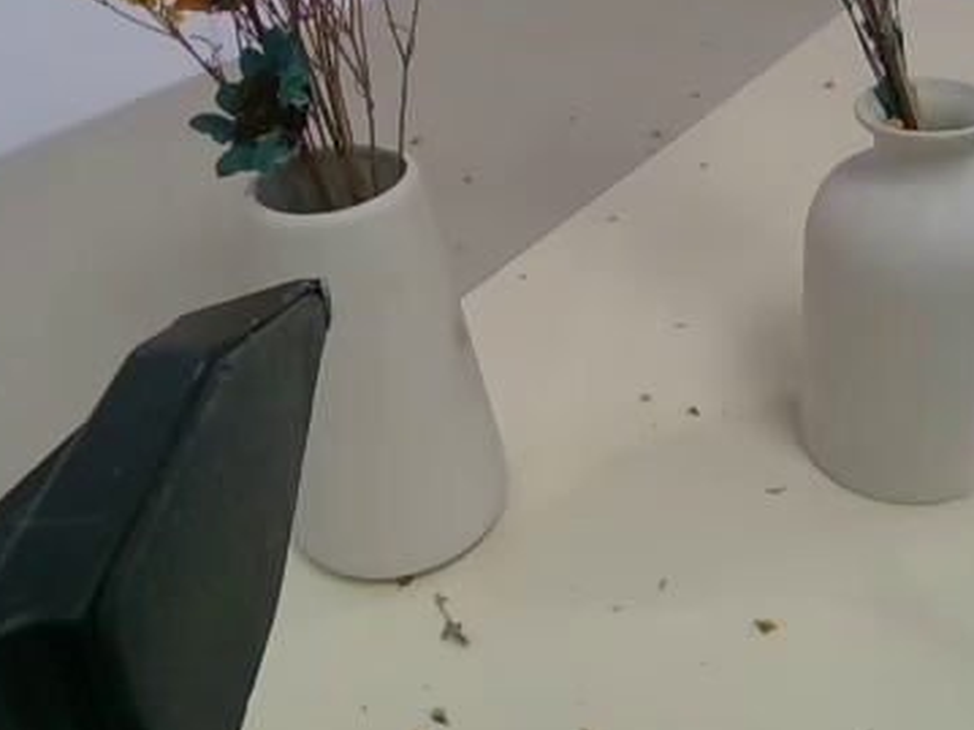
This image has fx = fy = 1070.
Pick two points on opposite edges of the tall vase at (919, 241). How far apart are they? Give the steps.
True size ≈ 14.6 cm
Opposite edges: (904, 503), (929, 81)
Size in pixels = √((929 − 904)² + (503 − 81)²) = 423 px
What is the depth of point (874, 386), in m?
0.355
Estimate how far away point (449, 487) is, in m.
0.356
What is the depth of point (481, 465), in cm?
36.9
